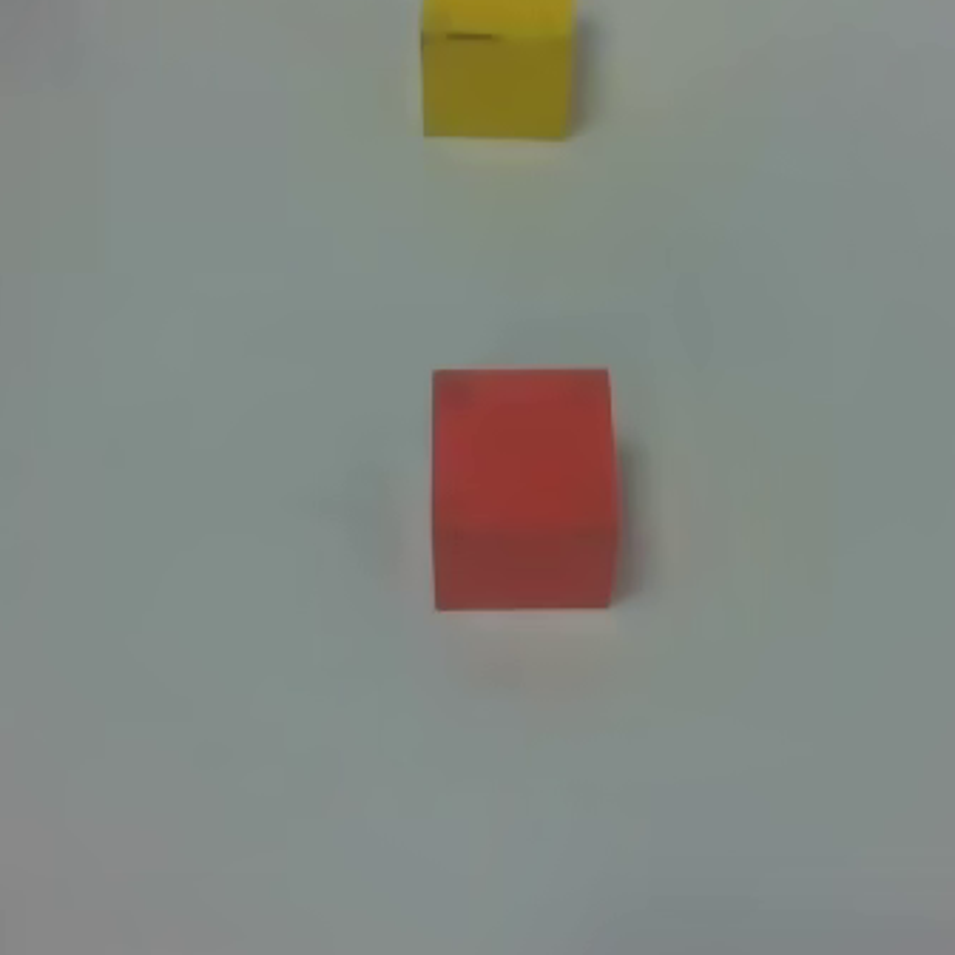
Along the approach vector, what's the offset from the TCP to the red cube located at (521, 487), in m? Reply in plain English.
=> The along-axis distance from the fingertips to the red cube located at (521, 487) works out to 0.232m.
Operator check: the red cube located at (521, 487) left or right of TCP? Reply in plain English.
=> To grasp the red cube located at (521, 487), the jaws have to slide right.
